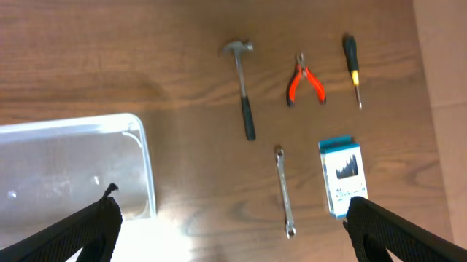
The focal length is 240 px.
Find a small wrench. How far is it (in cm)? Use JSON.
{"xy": [290, 231], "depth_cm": 44.6}
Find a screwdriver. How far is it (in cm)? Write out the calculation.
Position in the image: (349, 44)
Opposite edges: (347, 34), (360, 108)
Size in pixels = sqrt((360 - 347)^2 + (108 - 34)^2) = 75 px
Actual size: about 15.3 cm
Depth = focal length * actual size / size in pixels = 240 * 15.3 / 75 = 49.0 cm
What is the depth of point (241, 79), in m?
0.441
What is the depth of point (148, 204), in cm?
40.0
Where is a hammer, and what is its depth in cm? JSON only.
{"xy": [236, 46], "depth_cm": 44.0}
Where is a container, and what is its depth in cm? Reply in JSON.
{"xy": [66, 156], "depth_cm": 37.9}
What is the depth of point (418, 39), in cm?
53.0
